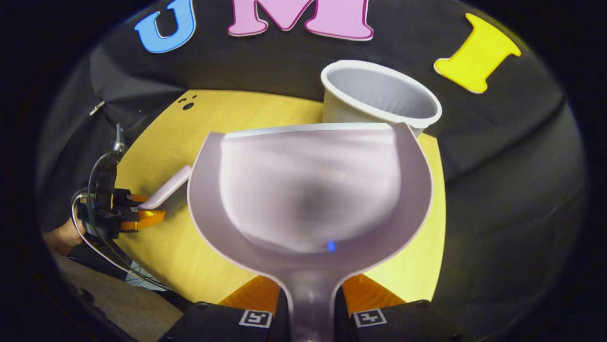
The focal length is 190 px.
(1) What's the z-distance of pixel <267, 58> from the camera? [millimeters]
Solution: 462
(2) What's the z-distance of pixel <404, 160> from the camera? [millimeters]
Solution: 161
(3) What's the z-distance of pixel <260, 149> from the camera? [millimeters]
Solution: 189
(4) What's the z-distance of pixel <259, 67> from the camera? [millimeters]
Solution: 511
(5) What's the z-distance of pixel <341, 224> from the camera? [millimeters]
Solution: 159
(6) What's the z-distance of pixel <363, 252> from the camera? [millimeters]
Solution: 129
